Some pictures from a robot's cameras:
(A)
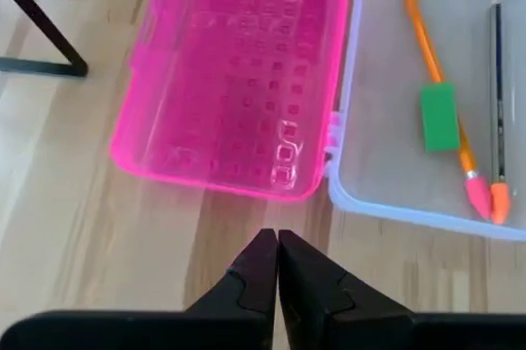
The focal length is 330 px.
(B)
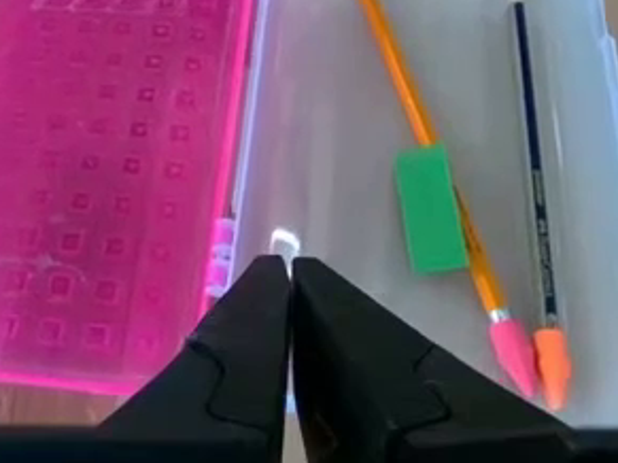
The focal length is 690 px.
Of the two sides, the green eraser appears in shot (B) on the right.
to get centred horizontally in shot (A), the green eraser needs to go left.
